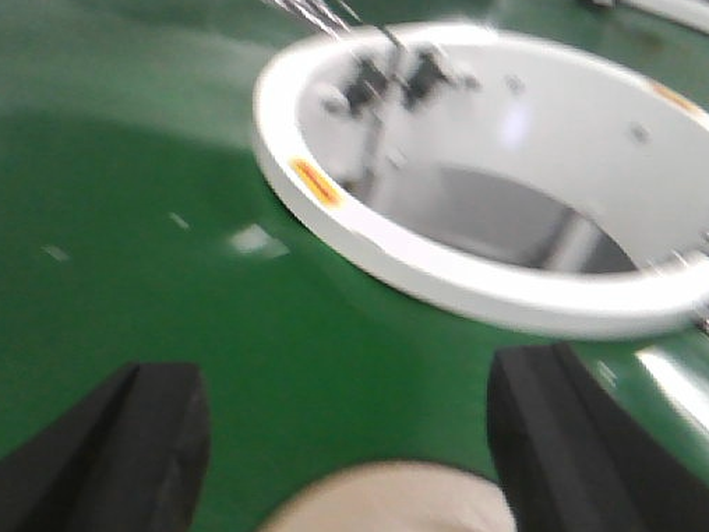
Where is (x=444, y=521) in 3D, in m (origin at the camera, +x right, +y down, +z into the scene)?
(0.051, 0.145, 0.404)

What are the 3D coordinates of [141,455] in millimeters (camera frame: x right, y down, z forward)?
(-29, 26, 97)

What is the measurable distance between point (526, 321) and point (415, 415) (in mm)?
139

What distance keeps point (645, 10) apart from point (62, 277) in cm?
127.2

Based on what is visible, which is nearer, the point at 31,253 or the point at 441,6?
the point at 31,253

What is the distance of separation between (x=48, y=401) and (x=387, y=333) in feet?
0.821

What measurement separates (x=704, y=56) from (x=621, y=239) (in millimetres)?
465

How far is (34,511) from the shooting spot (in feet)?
0.258

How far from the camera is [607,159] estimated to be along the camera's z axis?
1017 millimetres

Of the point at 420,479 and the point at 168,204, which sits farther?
the point at 168,204

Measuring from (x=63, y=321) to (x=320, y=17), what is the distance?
685 millimetres

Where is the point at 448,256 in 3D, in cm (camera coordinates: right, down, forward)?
(8.0, -0.8, 58.3)

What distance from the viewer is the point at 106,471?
94mm

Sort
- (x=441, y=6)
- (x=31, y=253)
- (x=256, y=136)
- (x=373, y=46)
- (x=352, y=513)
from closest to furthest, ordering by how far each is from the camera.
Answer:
(x=352, y=513)
(x=31, y=253)
(x=256, y=136)
(x=373, y=46)
(x=441, y=6)

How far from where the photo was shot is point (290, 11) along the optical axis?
101.1cm

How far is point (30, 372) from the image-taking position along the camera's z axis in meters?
0.466

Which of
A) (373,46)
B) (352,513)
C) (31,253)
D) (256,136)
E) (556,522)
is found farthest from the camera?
(373,46)

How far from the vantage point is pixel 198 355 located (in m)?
0.504

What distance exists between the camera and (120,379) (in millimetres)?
111

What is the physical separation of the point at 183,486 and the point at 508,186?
1051 millimetres

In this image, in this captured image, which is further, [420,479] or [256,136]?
[256,136]

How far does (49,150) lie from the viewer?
0.647m

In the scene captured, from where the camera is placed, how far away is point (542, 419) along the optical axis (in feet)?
0.337
